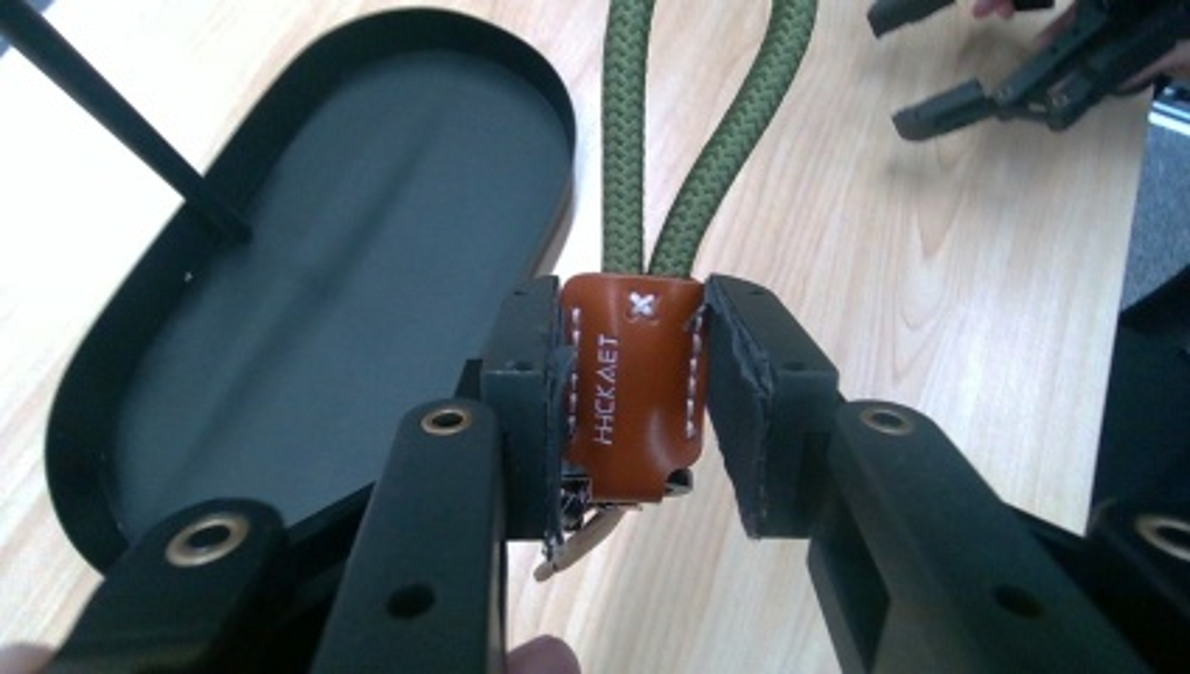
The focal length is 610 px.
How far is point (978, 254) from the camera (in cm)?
31.8
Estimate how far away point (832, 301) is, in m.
0.305
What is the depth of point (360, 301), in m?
0.294
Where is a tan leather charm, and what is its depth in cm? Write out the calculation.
Location: (632, 315)
Edges: (632, 277), (640, 501)
Size in pixels = sqrt((640 - 632)**2 + (501 - 277)**2) = 224 px
Real size ~ 3.7 cm
Distance from the camera = focal length * real size / size in pixels = 610 * 3.7 / 224 = 10.1 cm
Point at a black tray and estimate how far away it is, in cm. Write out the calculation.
Location: (265, 346)
Edges: (137, 537), (512, 36)
Size in pixels = sqrt((512 - 137)**2 + (537 - 36)**2) = 626 px
Real size ~ 29.8 cm
Distance from the camera = focal length * real size / size in pixels = 610 * 29.8 / 626 = 29.0 cm
